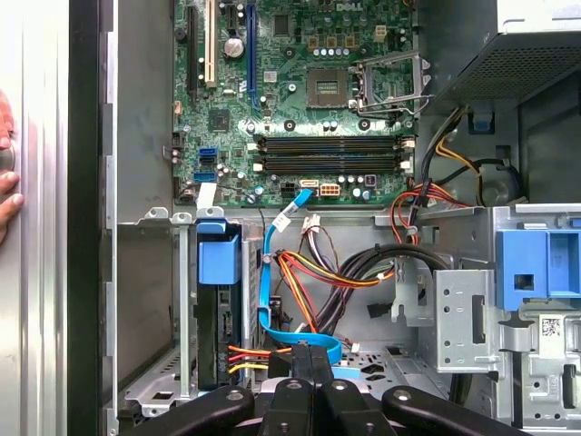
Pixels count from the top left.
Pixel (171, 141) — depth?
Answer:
36.5 cm
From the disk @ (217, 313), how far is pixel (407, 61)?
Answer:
30.3 cm
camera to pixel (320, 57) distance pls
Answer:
36.1 cm
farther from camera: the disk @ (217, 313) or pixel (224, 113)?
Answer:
pixel (224, 113)
